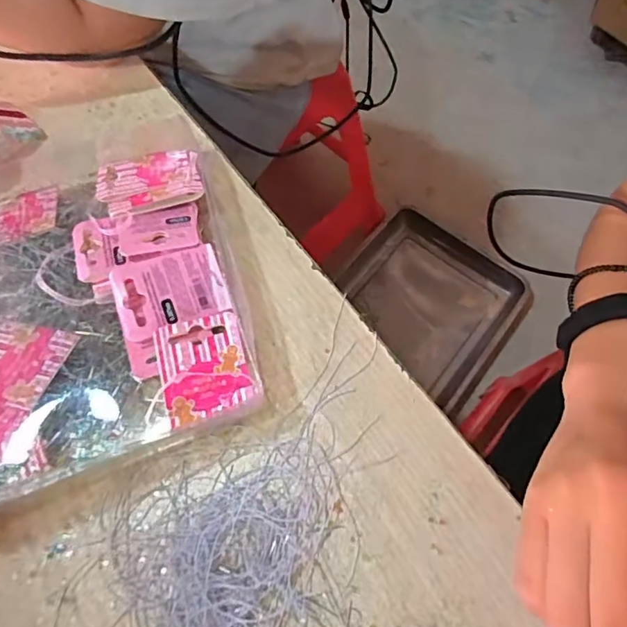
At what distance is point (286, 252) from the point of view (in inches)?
13.31

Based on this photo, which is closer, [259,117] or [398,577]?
[398,577]

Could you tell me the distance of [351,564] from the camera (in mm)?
270

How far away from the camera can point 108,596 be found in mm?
281

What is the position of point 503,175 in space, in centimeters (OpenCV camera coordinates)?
(45.8, -33.4, 113.9)

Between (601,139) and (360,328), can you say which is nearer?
(360,328)

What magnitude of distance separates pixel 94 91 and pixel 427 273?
0.763 meters

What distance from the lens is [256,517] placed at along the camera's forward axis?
28.0cm

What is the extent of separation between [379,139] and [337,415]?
38.74 inches

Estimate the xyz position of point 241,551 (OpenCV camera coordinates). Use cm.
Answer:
(-3.2, 11.0, 27.4)

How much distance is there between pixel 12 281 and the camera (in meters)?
0.331

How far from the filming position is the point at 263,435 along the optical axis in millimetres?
297

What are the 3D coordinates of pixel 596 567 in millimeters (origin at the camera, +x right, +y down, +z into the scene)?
(97, 84, 178)

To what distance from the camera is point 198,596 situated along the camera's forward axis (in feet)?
0.876

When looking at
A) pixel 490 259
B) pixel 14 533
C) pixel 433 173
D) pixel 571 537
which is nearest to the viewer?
pixel 571 537

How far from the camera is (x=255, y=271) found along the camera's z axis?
0.336m

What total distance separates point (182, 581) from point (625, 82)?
56.66 inches

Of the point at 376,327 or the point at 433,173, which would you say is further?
the point at 433,173

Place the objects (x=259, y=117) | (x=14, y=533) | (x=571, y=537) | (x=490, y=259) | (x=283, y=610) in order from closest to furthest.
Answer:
(x=571, y=537), (x=283, y=610), (x=14, y=533), (x=259, y=117), (x=490, y=259)

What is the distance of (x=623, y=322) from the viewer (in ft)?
0.865

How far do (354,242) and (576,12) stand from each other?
984 mm

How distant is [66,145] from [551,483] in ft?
1.259

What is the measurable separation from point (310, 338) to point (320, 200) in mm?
777
